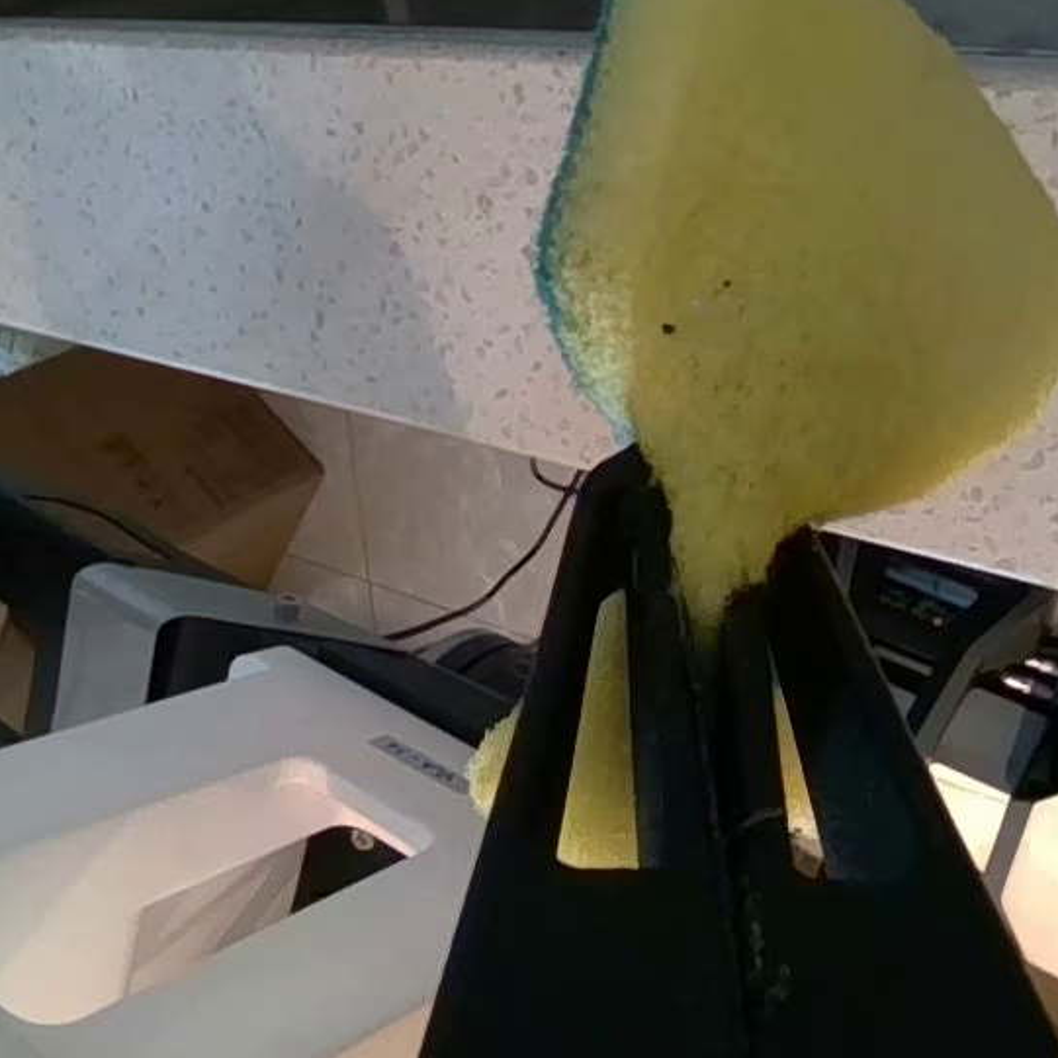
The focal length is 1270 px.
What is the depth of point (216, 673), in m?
0.491
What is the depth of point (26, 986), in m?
0.339
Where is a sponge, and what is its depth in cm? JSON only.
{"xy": [808, 270], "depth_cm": 12.6}
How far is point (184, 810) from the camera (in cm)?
37.3
